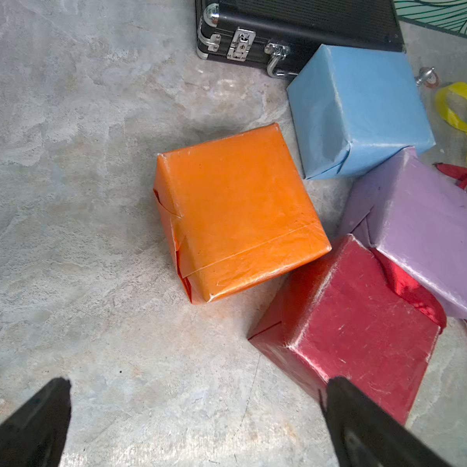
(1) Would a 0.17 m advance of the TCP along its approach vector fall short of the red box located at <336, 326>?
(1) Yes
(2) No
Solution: (2) No
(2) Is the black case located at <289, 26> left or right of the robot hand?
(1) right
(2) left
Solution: (1) right
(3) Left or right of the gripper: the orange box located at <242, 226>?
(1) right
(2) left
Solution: (1) right
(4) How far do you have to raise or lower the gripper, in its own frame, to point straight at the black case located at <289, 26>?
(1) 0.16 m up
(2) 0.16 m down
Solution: (1) 0.16 m up
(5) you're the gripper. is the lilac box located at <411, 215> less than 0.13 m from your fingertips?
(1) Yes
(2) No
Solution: (2) No
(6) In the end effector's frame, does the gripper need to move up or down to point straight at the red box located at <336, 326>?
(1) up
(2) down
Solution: (2) down
